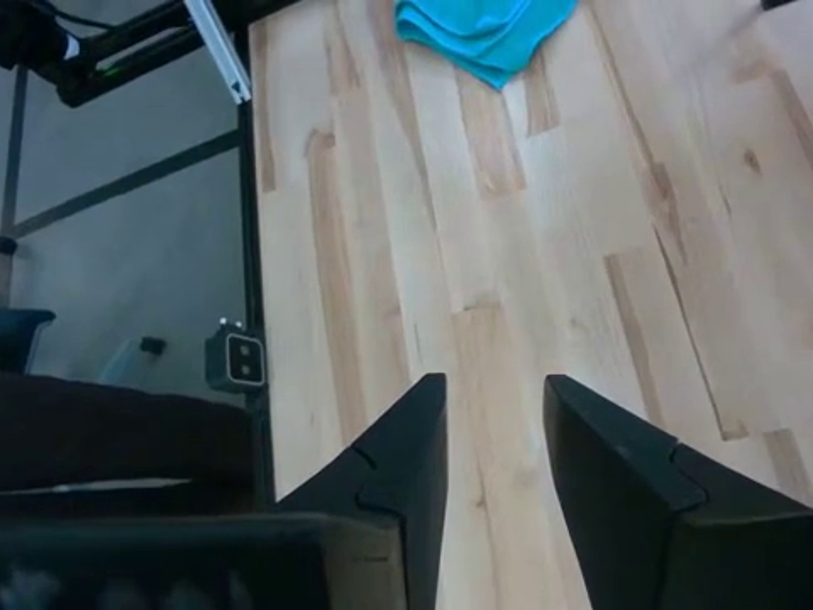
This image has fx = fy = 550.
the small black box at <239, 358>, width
approx. 4.9 centimetres
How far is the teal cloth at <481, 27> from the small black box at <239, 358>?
approx. 38.0 centimetres
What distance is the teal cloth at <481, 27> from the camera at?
approx. 52.3 centimetres
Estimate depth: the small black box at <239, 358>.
approx. 48.2 centimetres
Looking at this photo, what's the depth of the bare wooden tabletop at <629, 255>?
approx. 43.7 centimetres
